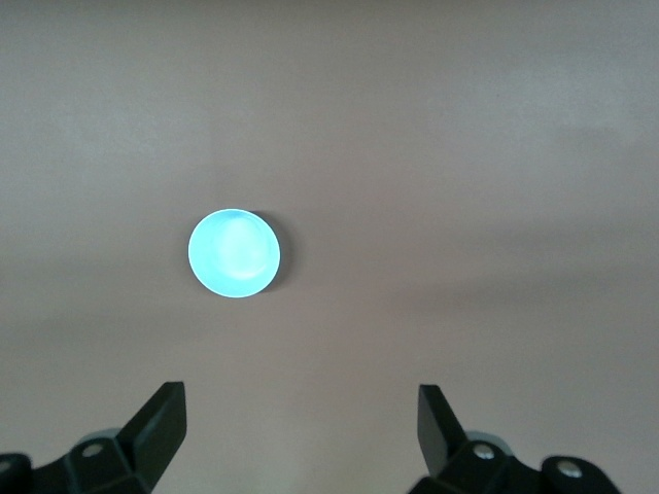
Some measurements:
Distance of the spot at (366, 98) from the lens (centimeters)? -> I'd say 52.2 cm.
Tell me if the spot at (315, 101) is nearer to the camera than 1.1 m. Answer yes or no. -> Yes
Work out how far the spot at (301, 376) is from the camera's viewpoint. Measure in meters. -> Roughly 0.593 m from the viewpoint.
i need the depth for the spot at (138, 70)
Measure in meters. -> Its depth is about 0.518 m.
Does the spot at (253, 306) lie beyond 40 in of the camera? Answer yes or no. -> No
